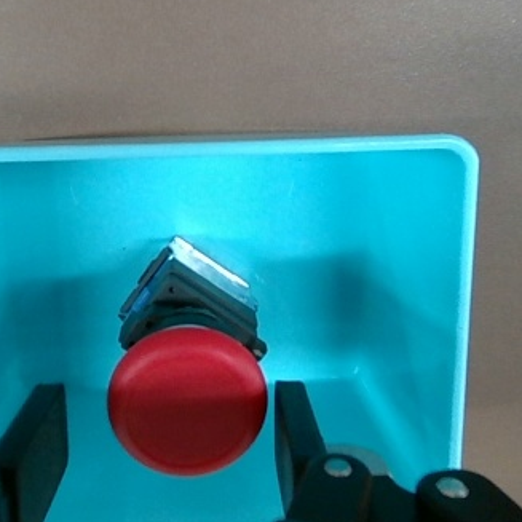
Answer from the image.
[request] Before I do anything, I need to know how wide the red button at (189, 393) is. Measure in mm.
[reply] 38 millimetres.
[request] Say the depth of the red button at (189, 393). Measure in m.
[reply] 0.145 metres.
